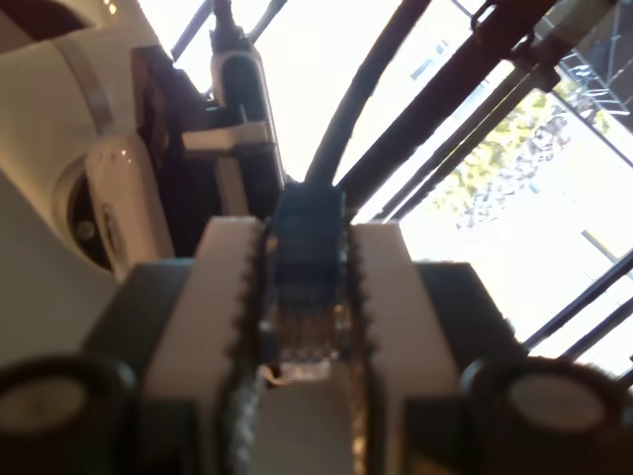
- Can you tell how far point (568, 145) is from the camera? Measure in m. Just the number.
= 2.84
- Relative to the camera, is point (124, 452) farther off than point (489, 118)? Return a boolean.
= false
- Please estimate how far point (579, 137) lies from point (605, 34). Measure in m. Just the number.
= 0.52
